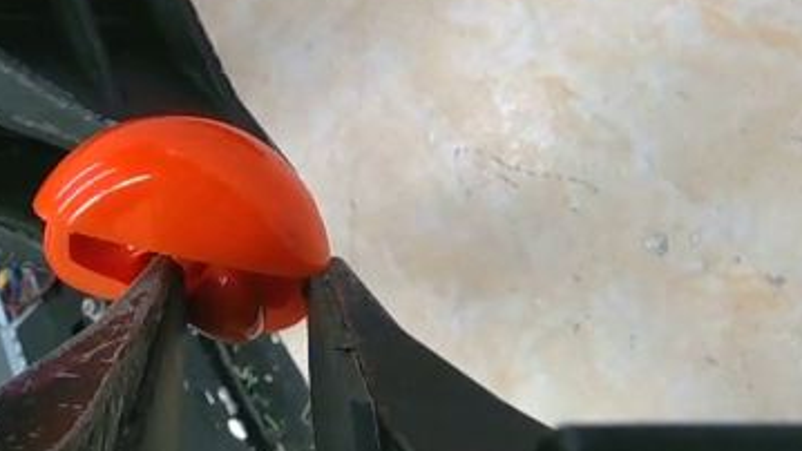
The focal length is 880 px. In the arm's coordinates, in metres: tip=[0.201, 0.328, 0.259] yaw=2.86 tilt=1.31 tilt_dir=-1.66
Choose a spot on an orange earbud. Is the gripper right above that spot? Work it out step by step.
Orange earbud: pixel (179, 188)
Spot straight below the gripper: (617, 399)
Error right in the image ≈ 0.005 m, after correcting for the viewing angle (in raw pixels, the point is left of the landing spot)
Error up in the image ≈ 0.007 m
Image right, in the arm's axes = (cos(yaw), sin(yaw)) = (cos(2.86), sin(2.86)) = (-0.961, 0.278)
Image up, in the arm's axes = (-sin(yaw), cos(yaw)) = (-0.278, -0.961)
Move = error right × image right + error up × image up = 0.005 × (-0.961, 0.278) + 0.007 × (-0.278, -0.961) = (-0.007, -0.005) m
Target = tip + move = (0.201, 0.328) + (-0.007, -0.005) = (0.194, 0.323) m
Length of the move = √((-0.007)² + (-0.005)²) = 0.009 m
Lined up (within 0.02 m)? 0.009 < 0.02, so yes
